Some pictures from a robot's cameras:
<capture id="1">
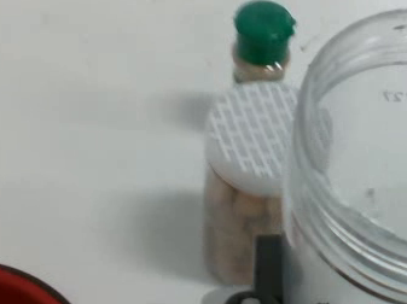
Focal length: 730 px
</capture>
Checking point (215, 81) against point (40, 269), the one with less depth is point (40, 269).
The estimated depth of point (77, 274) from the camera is eighteen inches.
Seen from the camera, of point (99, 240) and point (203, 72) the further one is point (203, 72).
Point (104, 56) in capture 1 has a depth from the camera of twenty-two inches.
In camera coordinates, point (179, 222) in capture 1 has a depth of nineteen inches.
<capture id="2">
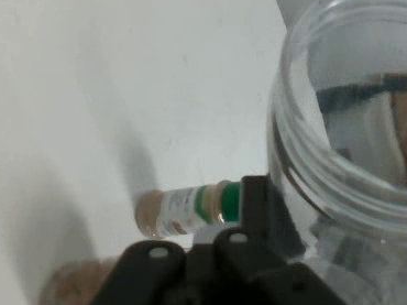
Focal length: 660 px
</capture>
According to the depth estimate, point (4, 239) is sixteen inches from the camera.
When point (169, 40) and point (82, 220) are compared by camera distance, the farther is point (169, 40).
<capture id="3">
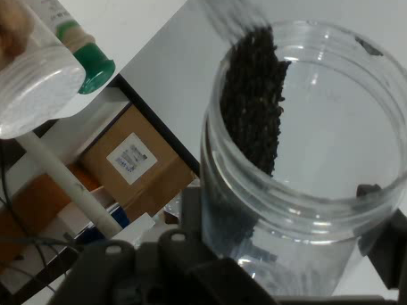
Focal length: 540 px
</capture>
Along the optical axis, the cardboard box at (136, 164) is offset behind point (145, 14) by twenty-six inches.
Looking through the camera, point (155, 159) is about fifty-two inches away.
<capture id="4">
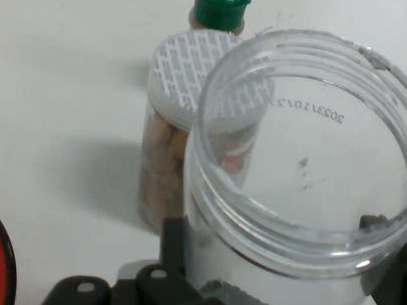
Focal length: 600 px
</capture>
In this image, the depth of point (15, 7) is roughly twenty inches.
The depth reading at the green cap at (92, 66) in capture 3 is sixteen inches.
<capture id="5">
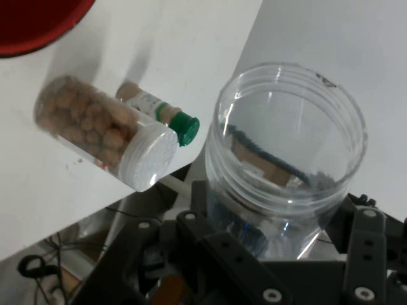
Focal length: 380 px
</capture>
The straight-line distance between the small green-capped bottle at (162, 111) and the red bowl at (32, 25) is eight inches.
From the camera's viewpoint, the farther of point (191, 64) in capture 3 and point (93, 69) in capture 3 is point (191, 64) in capture 3.
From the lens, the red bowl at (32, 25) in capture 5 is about ten inches away.
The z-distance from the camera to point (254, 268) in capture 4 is six inches.
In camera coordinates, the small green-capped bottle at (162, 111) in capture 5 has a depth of seventeen inches.
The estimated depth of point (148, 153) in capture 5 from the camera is thirteen inches.
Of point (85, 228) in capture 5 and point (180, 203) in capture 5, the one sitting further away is point (85, 228) in capture 5.
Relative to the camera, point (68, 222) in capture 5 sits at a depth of twenty inches.
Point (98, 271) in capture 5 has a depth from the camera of four inches.
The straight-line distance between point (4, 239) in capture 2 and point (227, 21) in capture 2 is fourteen inches.
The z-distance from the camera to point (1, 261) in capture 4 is eleven inches.
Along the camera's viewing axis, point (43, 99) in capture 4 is seventeen inches out.
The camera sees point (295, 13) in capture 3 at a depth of thirty-seven inches.
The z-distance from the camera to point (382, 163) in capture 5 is thirty-eight inches.
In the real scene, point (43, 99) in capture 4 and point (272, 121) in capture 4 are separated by eleven inches, point to point.
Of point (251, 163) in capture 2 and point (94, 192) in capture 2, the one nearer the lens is point (94, 192) in capture 2.
